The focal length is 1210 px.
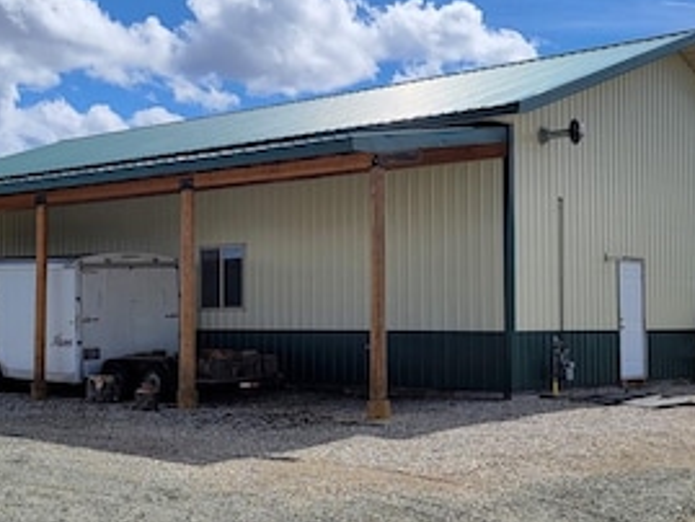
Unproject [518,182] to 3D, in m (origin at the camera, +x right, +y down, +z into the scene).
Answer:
(2.40, -1.11, 17.31)

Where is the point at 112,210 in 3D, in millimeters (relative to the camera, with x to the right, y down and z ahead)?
(-4469, -953, 22704)

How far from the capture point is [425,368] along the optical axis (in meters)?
17.8

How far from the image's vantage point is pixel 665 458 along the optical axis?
11.3m

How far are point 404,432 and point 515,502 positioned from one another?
14.0 ft

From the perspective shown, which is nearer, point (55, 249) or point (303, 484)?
point (303, 484)

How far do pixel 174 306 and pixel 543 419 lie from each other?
7.26 metres

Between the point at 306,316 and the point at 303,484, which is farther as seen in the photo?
the point at 306,316

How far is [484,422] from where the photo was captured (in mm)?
14258

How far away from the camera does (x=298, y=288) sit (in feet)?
63.9

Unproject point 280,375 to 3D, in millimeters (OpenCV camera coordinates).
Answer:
(-1077, 1832, 19151)

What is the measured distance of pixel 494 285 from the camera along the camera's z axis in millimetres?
17219

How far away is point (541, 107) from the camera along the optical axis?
57.2ft

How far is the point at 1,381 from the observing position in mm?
20398

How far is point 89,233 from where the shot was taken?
23228 millimetres

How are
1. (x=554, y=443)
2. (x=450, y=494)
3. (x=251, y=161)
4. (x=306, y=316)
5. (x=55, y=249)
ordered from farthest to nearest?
1. (x=55, y=249)
2. (x=306, y=316)
3. (x=251, y=161)
4. (x=554, y=443)
5. (x=450, y=494)

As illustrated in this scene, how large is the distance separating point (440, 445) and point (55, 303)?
8470 millimetres

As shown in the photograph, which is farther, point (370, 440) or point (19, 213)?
point (19, 213)

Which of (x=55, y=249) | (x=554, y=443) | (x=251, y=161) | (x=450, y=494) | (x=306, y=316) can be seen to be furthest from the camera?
(x=55, y=249)

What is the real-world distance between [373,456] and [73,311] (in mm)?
8054

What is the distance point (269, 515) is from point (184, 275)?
7858 millimetres

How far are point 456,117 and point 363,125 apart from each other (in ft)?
8.28

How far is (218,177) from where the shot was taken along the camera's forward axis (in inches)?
656
